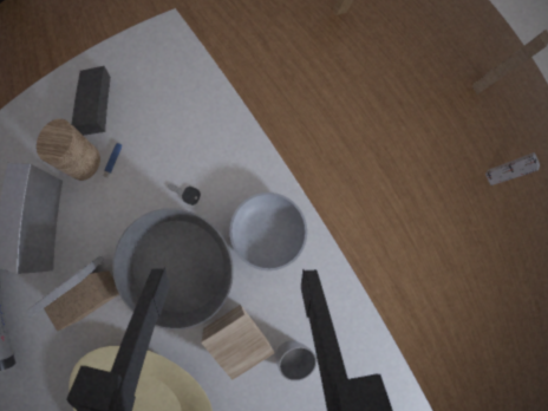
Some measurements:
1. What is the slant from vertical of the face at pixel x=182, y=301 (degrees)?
90
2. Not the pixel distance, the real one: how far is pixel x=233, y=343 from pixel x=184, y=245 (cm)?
12.8
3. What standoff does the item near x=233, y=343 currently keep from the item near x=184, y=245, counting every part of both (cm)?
1.6
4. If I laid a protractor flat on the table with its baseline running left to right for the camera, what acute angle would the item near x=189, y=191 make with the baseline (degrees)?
21
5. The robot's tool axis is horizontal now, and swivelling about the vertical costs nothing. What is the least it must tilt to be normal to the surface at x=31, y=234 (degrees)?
0
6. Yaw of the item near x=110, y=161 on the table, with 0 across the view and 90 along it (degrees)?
74
